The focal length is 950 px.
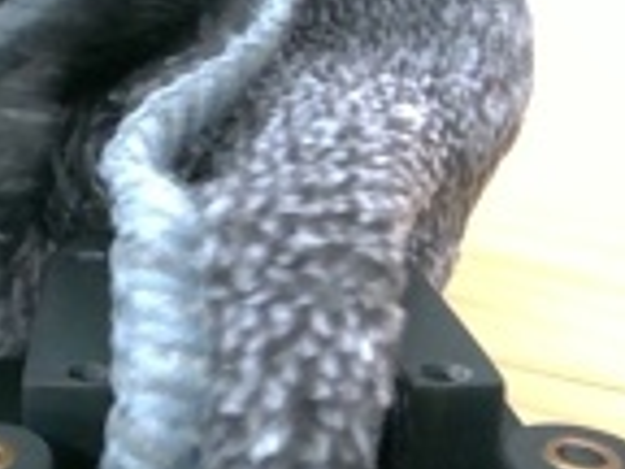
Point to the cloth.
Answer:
(97, 167)

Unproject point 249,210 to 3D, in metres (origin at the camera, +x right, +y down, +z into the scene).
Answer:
(-0.006, -0.002, 0.083)

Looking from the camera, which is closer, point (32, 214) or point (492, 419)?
point (492, 419)

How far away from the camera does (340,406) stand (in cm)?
7.3

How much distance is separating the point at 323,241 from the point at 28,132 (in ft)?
0.169

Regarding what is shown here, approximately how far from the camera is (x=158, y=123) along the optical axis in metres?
0.090

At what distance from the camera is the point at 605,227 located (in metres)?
0.290

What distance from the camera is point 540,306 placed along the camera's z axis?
270 mm

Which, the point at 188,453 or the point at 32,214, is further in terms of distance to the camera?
the point at 32,214

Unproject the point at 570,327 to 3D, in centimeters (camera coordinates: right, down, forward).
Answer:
(6.6, 2.5, 26.2)

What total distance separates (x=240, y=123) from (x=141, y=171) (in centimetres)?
1.2

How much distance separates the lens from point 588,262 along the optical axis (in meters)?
0.280

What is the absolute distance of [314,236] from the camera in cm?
8.0

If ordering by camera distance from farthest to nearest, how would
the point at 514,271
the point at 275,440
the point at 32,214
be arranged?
the point at 514,271, the point at 32,214, the point at 275,440

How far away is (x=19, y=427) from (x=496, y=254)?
0.752 ft

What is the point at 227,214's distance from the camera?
0.270 feet

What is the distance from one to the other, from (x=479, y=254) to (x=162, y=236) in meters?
0.219

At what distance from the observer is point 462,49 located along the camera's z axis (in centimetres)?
10.7
